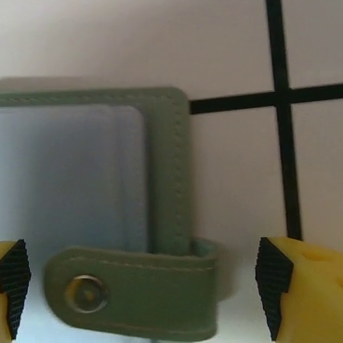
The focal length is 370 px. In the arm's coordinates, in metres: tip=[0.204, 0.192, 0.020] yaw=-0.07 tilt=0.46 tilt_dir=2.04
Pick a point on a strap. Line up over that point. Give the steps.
Strap: pixel (115, 294)
Going straight down, the gripper lands at: (141, 259)
Gap right in the image ≈ -0.006 m
Gap up in the image ≈ -0.007 m
Image right, in the arm's axes = (cos(yaw), sin(yaw)) = (cos(-0.07), sin(-0.07)) = (0.998, -0.070)
Image up, in the arm's axes = (-sin(yaw), cos(yaw)) = (0.070, 0.998)
Move = gap right × image right + gap up × image up = -0.006 × (0.998, -0.070) + (-0.007) × (0.070, 0.998) = (-0.006, -0.007) m
New position = tip + move = (0.204, 0.192) + (-0.006, -0.007) = (0.198, 0.185) m
Length of the move = √((-0.006)² + (-0.007)²) = 0.009 m
Lined up to begin with (within 0.02 m)? 0.009 < 0.02, so yes
